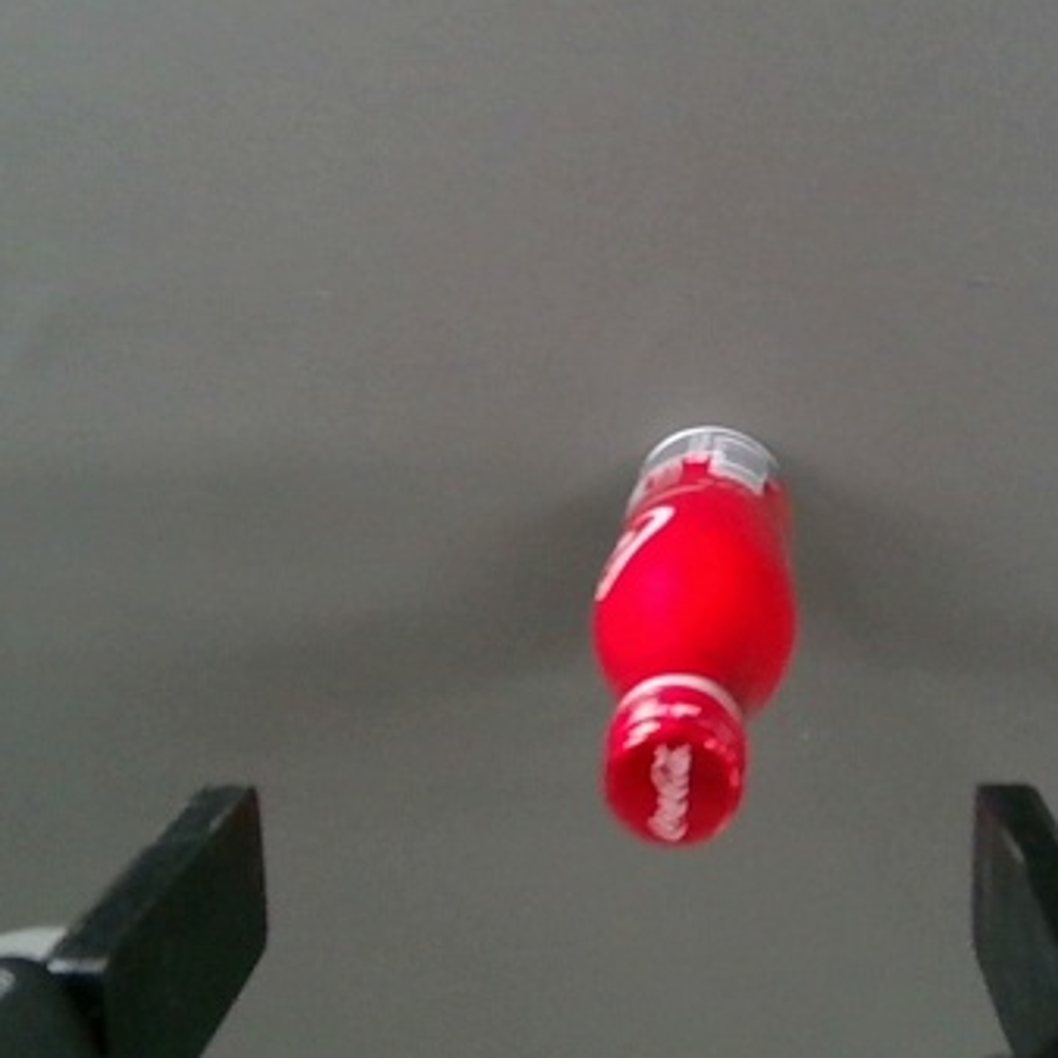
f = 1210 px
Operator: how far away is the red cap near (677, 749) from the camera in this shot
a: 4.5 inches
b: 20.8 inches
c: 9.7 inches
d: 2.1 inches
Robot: c: 9.7 inches
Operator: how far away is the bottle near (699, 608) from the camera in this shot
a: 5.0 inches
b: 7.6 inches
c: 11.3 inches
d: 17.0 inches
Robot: c: 11.3 inches
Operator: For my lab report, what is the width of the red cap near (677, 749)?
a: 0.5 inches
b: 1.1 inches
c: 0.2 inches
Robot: b: 1.1 inches
